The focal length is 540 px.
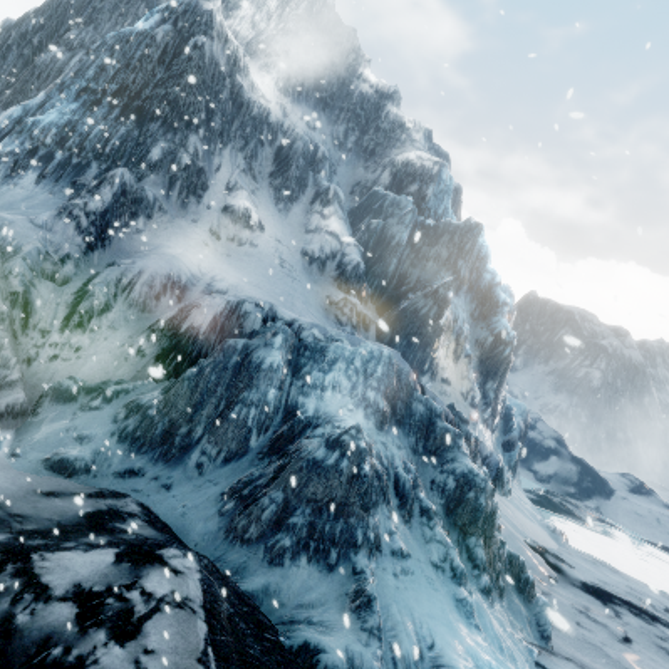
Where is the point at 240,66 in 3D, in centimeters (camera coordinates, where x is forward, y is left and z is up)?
(2869, 525, 1496)

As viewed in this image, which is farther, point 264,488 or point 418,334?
point 418,334

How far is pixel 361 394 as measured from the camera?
1392cm

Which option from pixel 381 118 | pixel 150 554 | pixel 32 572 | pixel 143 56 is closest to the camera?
pixel 32 572

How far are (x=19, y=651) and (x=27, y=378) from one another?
28.4 feet

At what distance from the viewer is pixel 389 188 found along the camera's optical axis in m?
34.6

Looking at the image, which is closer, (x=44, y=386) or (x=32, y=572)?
(x=32, y=572)

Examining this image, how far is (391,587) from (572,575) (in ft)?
43.0

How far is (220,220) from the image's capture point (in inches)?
954

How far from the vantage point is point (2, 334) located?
1270 cm

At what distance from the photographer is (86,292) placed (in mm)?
14645

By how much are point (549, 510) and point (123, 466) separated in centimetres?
3561

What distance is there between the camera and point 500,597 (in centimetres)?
1369

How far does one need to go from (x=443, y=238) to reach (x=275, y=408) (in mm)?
21372

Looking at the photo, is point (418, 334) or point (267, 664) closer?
point (267, 664)

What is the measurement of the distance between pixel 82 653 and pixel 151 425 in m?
6.69

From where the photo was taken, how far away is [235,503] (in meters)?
10.9

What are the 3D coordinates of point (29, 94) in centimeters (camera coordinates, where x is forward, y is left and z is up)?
(3019, 1851, 1458)

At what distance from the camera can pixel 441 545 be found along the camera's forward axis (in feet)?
40.8

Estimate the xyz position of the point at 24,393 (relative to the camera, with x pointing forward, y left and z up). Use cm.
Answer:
(1243, 753, -141)

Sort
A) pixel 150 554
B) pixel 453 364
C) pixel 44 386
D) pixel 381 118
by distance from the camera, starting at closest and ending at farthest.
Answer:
pixel 150 554 → pixel 44 386 → pixel 453 364 → pixel 381 118

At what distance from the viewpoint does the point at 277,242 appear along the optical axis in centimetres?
2609

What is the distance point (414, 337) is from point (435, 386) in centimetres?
268
